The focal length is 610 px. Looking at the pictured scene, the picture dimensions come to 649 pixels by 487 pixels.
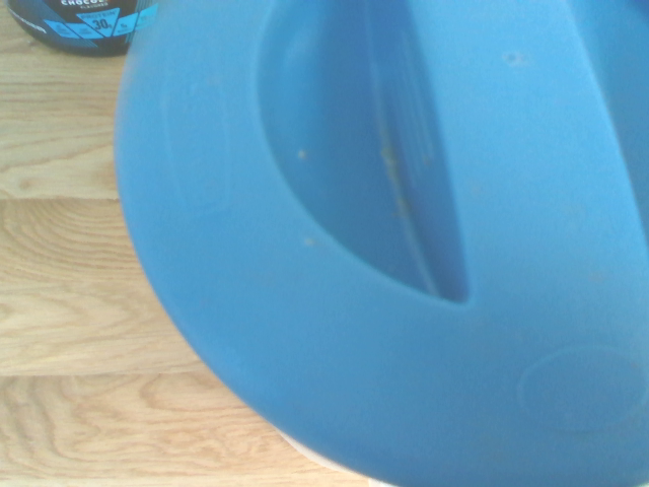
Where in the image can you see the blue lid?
[406,233]

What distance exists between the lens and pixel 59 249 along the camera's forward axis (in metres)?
0.355

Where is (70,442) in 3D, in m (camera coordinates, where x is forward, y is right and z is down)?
(0.319, -0.131, 0.102)

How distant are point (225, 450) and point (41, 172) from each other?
19.8 centimetres

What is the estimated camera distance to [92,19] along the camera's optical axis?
37.6cm

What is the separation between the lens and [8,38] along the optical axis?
0.405 m

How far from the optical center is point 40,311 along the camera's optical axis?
34.2 centimetres

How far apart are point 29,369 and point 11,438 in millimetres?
35

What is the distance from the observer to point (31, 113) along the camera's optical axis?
386 millimetres

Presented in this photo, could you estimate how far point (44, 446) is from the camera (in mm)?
318

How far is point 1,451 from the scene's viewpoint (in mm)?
315

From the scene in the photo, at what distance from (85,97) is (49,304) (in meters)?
0.135

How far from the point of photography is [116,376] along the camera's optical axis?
33.2cm

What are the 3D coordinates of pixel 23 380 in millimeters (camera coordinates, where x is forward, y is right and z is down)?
(328, -159, 72)

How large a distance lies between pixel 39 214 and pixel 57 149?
1.71 inches
